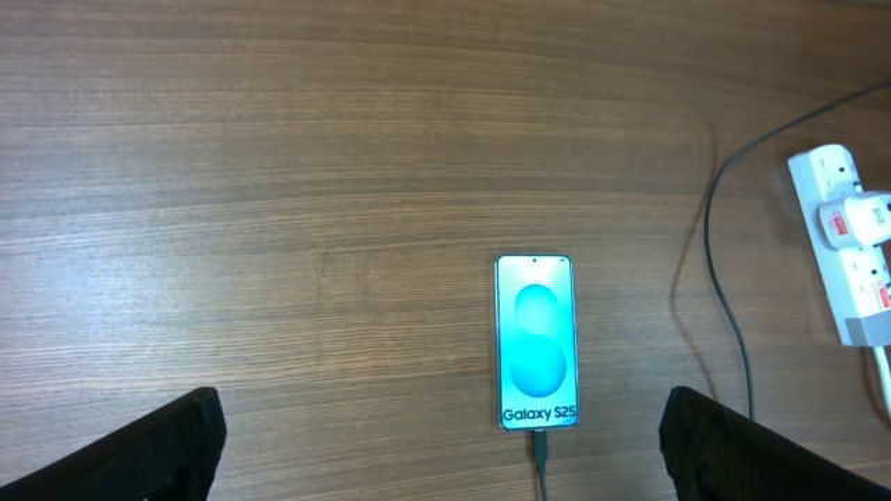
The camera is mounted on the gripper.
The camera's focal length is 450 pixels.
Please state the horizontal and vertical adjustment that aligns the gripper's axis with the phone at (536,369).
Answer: The gripper should go 3.0 inches to the right and 7.3 inches down.
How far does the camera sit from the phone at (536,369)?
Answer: 15.0 inches or so.
